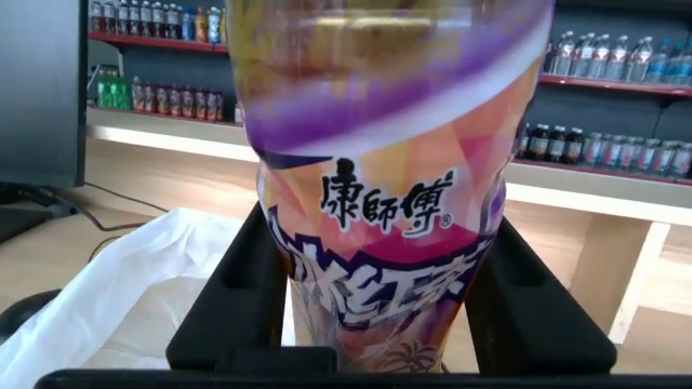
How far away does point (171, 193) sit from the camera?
0.624 metres

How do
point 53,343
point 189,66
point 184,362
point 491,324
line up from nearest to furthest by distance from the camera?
point 184,362, point 491,324, point 53,343, point 189,66

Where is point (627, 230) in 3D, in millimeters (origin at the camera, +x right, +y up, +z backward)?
(360, -46, -451)

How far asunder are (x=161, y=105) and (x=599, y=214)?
1.930 meters

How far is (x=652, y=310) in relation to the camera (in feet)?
1.639

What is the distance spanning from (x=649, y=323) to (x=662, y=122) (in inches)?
66.70

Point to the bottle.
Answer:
[384,216]

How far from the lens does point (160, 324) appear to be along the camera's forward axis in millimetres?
375

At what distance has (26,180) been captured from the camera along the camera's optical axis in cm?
47.1

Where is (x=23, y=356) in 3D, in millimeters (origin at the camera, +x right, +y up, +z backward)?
(-222, -112, -245)

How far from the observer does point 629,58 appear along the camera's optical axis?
1585 mm

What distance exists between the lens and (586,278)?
50.8 centimetres

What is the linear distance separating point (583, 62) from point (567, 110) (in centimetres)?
23.0

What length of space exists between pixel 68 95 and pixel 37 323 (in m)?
0.324

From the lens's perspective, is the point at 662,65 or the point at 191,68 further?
the point at 191,68

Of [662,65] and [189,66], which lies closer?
[662,65]

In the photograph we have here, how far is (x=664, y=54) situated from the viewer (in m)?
1.544

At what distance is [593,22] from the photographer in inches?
63.08
